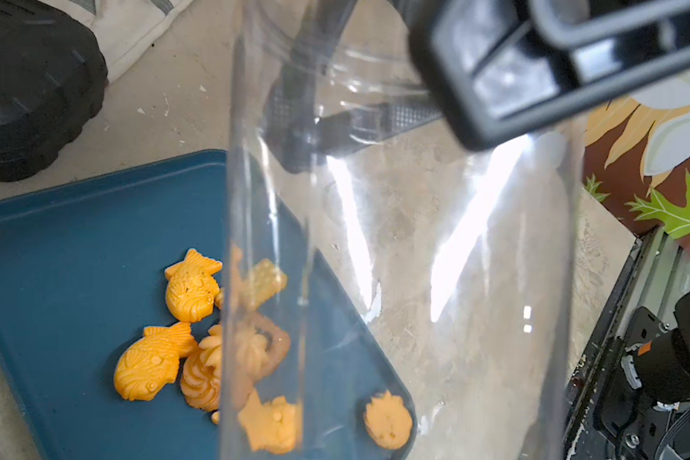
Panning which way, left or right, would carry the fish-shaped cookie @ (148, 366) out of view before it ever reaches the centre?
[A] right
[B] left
[A] right

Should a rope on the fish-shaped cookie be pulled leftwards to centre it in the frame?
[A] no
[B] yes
[A] no

